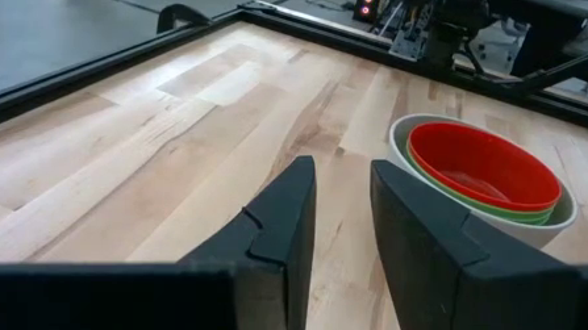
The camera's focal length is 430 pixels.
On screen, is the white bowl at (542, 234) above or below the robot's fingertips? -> below
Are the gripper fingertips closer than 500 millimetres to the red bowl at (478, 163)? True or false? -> true
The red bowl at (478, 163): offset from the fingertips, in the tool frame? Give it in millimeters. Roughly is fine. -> 149 millimetres to the right; 132 millimetres down; 255 millimetres forward
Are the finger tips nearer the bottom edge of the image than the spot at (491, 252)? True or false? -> false
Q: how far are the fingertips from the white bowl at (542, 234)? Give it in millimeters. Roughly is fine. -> 239 millimetres
